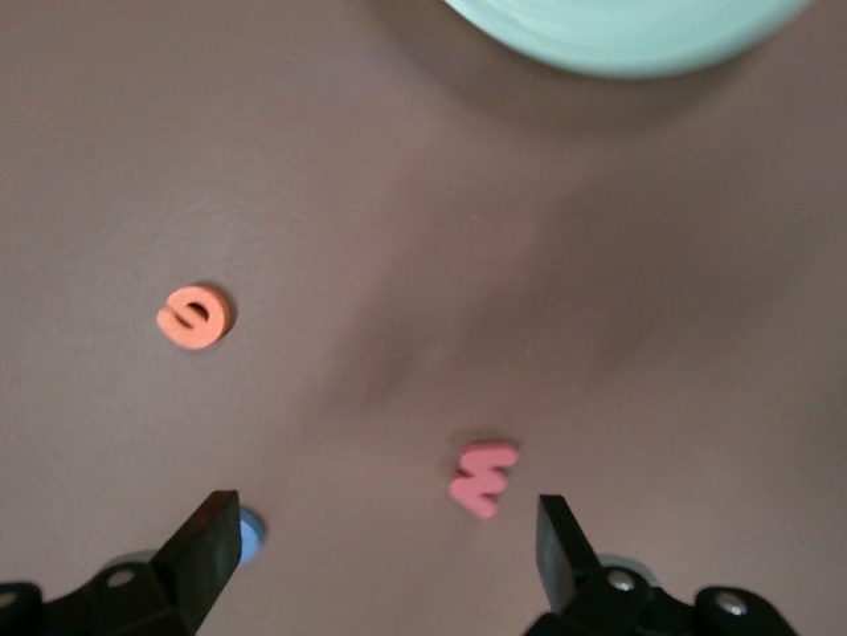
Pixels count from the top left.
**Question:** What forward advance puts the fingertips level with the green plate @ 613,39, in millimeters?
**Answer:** 46

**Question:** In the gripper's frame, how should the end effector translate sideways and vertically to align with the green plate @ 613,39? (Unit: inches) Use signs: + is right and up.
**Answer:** [3.2, 6.4]

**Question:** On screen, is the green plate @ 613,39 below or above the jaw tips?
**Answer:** above

